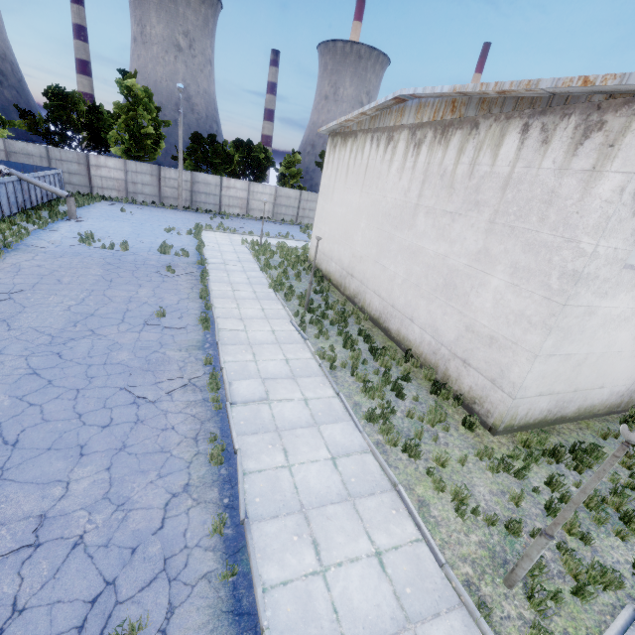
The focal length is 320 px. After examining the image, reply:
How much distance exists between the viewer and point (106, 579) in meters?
4.42

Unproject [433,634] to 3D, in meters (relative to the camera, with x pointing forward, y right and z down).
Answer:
(4.52, 1.65, 4.52)

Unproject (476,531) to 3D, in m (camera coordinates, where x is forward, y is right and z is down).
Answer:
(6.08, 3.05, 4.10)

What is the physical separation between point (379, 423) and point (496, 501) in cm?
294

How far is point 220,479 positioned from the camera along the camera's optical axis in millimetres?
6102

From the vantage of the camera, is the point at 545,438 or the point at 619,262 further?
the point at 545,438

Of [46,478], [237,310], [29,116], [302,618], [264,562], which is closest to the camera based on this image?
[302,618]

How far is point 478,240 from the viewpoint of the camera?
9242mm

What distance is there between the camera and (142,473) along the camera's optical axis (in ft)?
19.5

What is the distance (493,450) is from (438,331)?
4002 mm

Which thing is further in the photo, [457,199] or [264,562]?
[457,199]

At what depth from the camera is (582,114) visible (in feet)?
22.4

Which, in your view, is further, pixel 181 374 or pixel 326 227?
pixel 326 227

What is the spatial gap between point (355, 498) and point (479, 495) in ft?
9.27

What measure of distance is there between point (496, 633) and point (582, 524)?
11.7 ft

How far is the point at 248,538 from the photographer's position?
16.8 ft

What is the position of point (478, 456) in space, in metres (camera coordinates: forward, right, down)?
(7.87, 4.00, 3.46)

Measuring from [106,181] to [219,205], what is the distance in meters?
10.3

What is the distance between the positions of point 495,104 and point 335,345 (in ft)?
28.5

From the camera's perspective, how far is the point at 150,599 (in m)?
4.28

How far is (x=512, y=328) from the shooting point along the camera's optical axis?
8.26m

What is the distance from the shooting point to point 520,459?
808 centimetres

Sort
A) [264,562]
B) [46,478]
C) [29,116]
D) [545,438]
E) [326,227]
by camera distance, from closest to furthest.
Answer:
[264,562]
[46,478]
[545,438]
[326,227]
[29,116]
